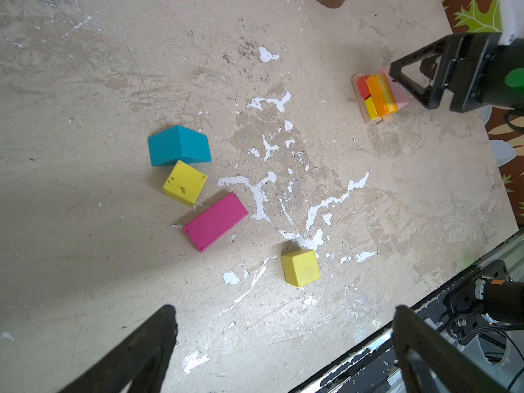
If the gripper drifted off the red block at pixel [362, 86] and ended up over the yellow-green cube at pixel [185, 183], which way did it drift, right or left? left
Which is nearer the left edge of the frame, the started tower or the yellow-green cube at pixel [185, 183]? the yellow-green cube
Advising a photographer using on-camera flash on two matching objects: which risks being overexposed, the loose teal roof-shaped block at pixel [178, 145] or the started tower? the loose teal roof-shaped block
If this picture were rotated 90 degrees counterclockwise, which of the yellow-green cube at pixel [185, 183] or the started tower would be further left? the started tower
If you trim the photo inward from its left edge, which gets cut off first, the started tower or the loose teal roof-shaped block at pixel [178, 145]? the loose teal roof-shaped block
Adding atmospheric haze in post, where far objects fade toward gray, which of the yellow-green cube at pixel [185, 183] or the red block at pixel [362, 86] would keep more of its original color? the yellow-green cube
